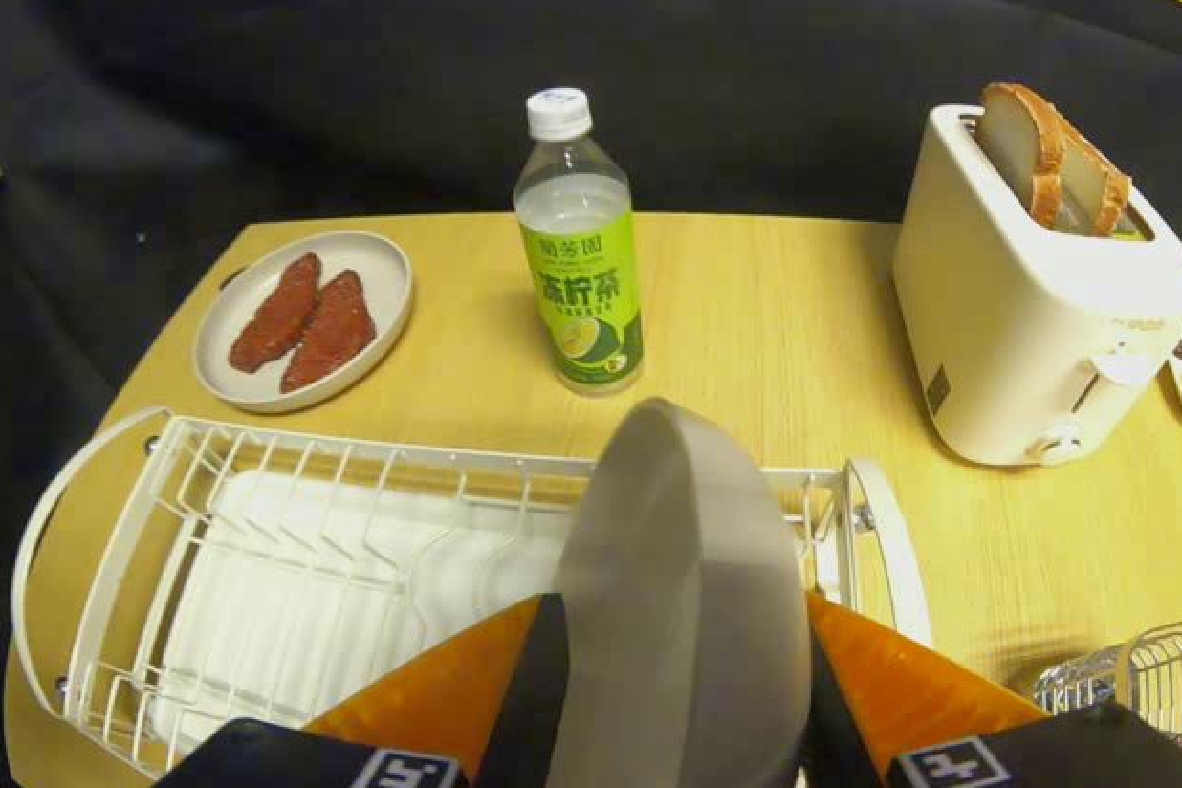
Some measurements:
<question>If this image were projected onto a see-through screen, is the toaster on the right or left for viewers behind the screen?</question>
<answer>left</answer>
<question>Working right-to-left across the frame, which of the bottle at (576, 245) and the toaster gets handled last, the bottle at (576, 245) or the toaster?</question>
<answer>the bottle</answer>
